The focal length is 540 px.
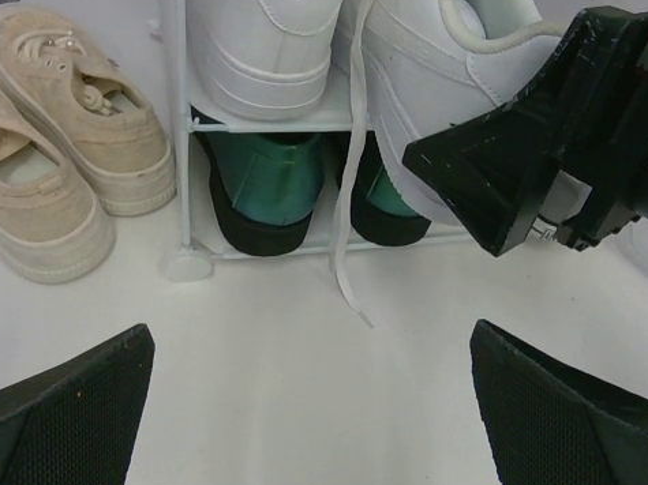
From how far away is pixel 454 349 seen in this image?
0.43 meters

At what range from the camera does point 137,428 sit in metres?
0.13

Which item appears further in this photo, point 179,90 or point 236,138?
point 236,138

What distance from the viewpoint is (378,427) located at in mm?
383

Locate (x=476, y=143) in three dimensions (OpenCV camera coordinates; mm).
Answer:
(66, -42, 234)

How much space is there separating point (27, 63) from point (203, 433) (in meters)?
0.32

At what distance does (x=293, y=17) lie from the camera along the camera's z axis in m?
0.26

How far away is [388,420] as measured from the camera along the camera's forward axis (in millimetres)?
387

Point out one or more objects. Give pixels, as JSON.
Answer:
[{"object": "white lace", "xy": [341, 244]}]

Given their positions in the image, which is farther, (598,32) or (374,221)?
(374,221)

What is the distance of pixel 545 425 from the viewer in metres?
0.10

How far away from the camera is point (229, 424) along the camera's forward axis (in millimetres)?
364

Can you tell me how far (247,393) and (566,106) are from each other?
28.2 cm

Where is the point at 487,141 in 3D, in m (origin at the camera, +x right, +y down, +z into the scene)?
(0.069, -0.043, 0.229)

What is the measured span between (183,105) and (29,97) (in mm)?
213

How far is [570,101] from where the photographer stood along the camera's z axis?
187 millimetres

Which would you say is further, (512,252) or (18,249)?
(512,252)

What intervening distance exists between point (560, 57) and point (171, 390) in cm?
31.1
